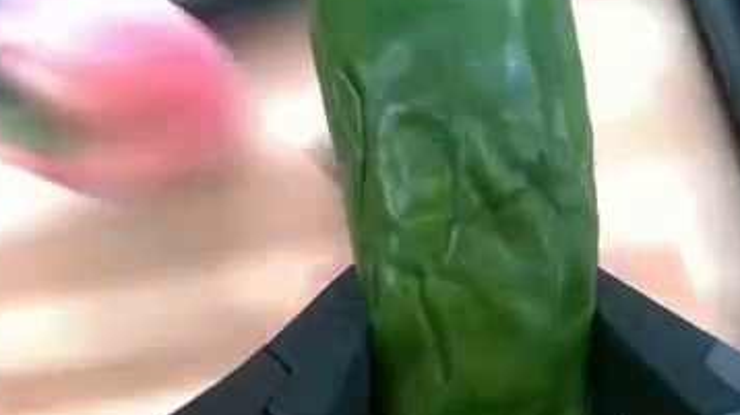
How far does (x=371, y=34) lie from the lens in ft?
0.252

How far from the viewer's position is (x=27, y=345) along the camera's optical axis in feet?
0.931

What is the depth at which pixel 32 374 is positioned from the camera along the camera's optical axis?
27.9 centimetres

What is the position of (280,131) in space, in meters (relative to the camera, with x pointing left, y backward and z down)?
(0.037, -0.284, -0.033)

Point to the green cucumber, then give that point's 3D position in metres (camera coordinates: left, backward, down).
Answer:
(451, 112), at (-0.009, -0.075, -0.011)

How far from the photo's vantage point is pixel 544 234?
0.076m

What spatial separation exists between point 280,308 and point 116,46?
111mm

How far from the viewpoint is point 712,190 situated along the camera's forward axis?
0.224 meters

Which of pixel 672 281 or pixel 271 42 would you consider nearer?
pixel 672 281

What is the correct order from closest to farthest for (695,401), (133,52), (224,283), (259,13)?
(695,401) < (133,52) < (224,283) < (259,13)

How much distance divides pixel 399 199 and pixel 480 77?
0.017 m

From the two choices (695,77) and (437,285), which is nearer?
(437,285)

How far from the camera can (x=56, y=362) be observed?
27.8cm

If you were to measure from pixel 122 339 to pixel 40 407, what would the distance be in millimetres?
41

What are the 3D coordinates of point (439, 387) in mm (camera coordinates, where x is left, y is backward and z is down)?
(-8, -79, 21)

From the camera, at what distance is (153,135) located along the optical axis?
234mm

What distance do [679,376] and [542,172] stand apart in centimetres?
2.6

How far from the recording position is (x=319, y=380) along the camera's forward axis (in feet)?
0.223
